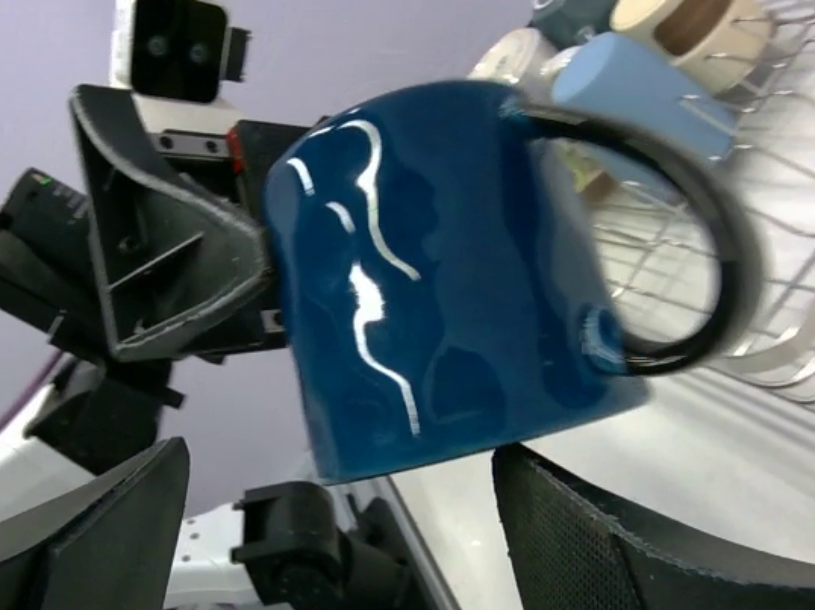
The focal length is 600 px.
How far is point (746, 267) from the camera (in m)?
0.095
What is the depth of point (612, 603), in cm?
8.6
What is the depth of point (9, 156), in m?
0.563
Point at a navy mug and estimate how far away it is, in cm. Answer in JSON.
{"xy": [449, 317], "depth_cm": 11.6}
